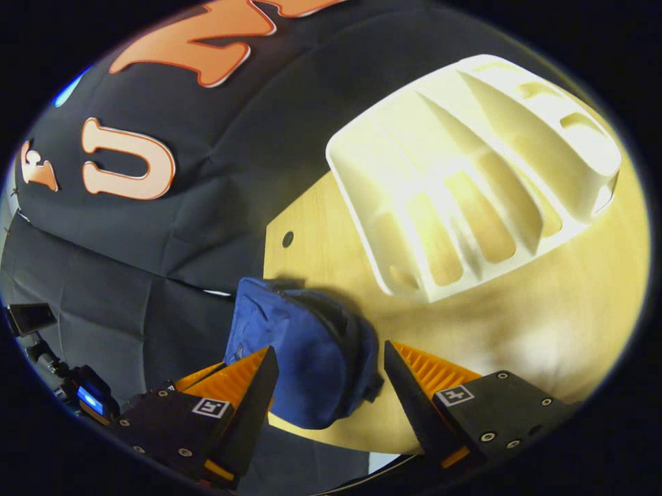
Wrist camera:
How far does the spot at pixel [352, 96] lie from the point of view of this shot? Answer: Maybe 350 millimeters.
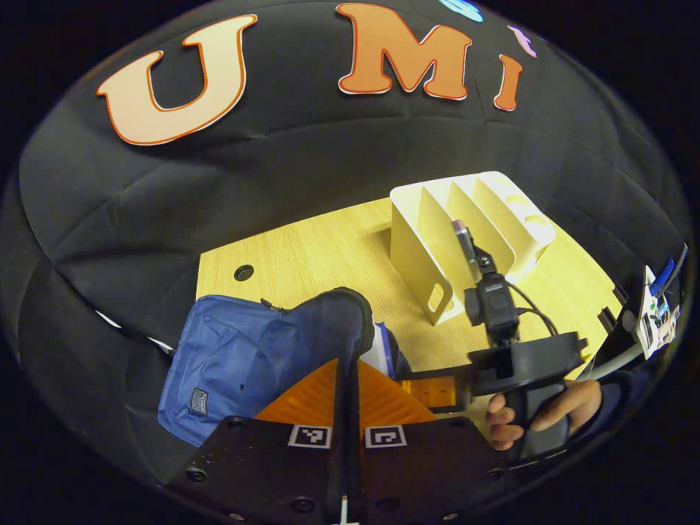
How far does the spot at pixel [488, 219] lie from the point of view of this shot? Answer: Maybe 431 millimeters.
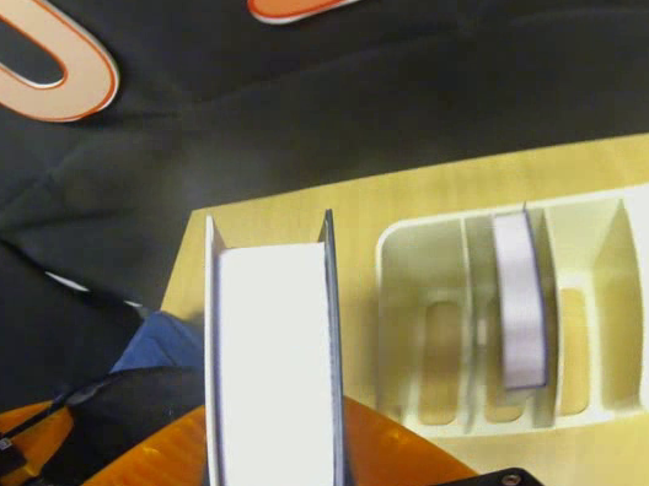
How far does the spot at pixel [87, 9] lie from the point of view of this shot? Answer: Maybe 259 millimeters.
